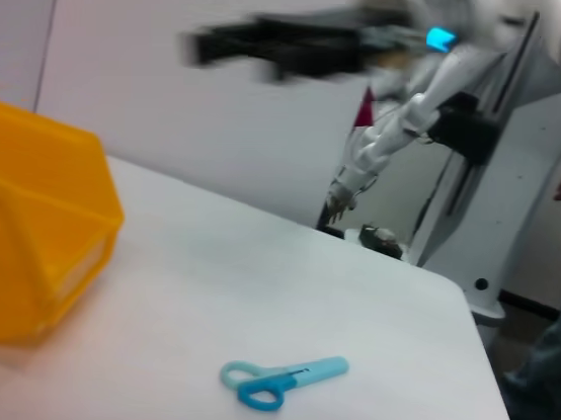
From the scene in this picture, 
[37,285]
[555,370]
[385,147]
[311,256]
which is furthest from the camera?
[385,147]

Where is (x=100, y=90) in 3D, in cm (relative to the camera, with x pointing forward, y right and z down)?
(79.9, -23.2, -15.4)

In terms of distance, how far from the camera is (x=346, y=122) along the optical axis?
2.586ft

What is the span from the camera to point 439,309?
2.280 ft

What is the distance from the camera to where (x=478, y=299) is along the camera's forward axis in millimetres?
2075

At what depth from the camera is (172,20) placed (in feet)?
2.501

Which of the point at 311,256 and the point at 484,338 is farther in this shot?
the point at 484,338

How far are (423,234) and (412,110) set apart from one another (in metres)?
0.497

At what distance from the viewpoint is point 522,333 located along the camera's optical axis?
101.08 inches

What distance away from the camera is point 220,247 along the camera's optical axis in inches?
25.70

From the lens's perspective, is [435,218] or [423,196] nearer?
[435,218]

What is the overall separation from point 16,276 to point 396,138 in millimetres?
1618

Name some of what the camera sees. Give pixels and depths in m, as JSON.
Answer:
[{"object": "yellow trash can", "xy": [27, 235], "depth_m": 0.361}, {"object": "scissors", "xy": [283, 382], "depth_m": 0.458}]

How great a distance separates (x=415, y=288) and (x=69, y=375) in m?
0.440

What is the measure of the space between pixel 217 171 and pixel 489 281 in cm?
148.6

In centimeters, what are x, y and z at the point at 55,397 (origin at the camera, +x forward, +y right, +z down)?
(37.8, -13.8, 11.5)

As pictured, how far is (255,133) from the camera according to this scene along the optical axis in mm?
801

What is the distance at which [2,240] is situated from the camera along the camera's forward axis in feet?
1.188
